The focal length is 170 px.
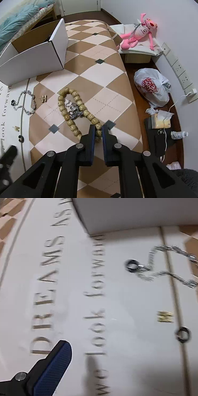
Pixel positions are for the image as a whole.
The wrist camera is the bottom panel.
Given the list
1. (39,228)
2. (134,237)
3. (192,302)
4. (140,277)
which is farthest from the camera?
(39,228)

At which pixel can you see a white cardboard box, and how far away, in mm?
(153, 200), 141 mm

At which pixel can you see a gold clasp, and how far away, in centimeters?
[165, 317], 13.9 centimeters

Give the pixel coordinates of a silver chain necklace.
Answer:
(171, 267)

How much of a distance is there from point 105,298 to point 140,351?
61 mm

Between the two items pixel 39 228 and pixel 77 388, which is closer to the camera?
pixel 77 388

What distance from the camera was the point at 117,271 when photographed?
169 mm

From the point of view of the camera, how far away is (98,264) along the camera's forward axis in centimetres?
17.8

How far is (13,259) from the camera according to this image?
222 millimetres

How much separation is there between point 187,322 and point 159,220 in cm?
12.0

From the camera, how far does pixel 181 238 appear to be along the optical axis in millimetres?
164

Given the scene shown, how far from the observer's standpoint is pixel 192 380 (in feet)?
0.369

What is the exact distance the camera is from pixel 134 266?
0.166 m

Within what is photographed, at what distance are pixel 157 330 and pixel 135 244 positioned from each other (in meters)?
0.097

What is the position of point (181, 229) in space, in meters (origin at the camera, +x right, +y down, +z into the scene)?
(0.096, -0.083, 0.169)

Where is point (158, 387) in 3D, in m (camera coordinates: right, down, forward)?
(0.047, 0.078, 0.119)

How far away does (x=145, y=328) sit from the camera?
0.140 m

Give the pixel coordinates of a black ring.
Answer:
(132, 265)

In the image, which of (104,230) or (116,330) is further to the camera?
(104,230)

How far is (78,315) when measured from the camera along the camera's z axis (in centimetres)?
16.2

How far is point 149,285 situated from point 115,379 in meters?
0.094
